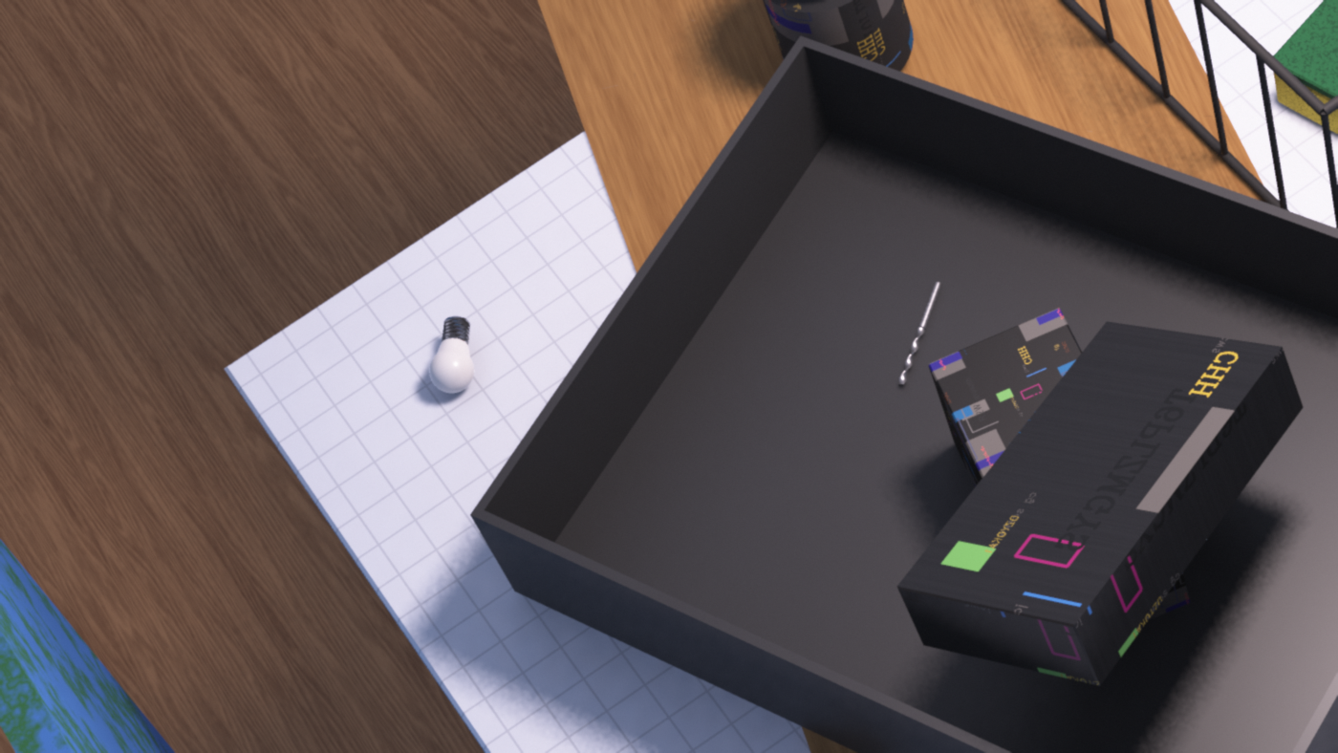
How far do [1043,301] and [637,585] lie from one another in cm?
26.2

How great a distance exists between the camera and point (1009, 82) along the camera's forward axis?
174.1 cm

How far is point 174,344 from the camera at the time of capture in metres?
2.656

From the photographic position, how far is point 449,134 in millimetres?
2702

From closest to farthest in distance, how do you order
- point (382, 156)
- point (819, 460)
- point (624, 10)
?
1. point (819, 460)
2. point (624, 10)
3. point (382, 156)

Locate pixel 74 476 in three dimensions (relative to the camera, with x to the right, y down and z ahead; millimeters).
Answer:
(-455, 76, 2611)

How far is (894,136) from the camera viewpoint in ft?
5.624

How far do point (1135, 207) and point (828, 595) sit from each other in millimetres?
239

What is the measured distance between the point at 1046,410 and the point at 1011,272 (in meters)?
0.160

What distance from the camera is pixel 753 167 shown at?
1.690 metres

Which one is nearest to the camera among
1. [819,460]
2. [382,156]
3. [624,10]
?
[819,460]

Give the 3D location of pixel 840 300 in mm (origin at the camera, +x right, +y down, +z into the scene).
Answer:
(85, -38, 1691)

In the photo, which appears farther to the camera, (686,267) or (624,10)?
(624,10)

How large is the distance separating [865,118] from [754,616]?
272 mm

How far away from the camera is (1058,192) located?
1667mm

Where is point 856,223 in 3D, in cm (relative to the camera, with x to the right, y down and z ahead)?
(9.4, -7.7, 171.3)

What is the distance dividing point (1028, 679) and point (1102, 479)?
0.407ft

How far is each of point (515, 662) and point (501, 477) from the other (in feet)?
0.315

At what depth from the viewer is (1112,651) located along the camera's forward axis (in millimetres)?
1433

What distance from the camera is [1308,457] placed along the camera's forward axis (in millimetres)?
1580

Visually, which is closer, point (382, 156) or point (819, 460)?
point (819, 460)

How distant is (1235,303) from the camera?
163.4cm
